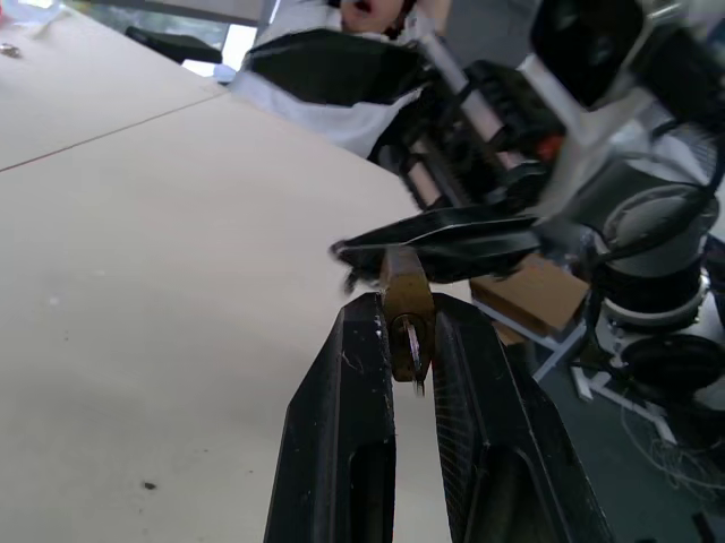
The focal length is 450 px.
### Give me the range from the camera to the padlock at pixel x=407, y=303. Answer in a sentence.
The photo places the padlock at pixel x=407, y=303 at a depth of 0.092 m.

### which one is more distant the surface at x=478, y=195 or the surface at x=450, y=312
Answer in a sentence.
From the camera's viewpoint, the farther of the surface at x=478, y=195 and the surface at x=450, y=312 is the surface at x=478, y=195.

### distance from camera to the surface at x=645, y=46? Answer in a sentence.
Along the camera's viewing axis, the surface at x=645, y=46 is 0.127 m out.

### What is the depth value of the surface at x=61, y=422? Answer in a sentence.
Measured from the camera, the surface at x=61, y=422 is 0.183 m away.

### Less than 0.3 m from the camera: is that where the surface at x=433, y=258 is? Write 1 for yes and 0 for no.
1

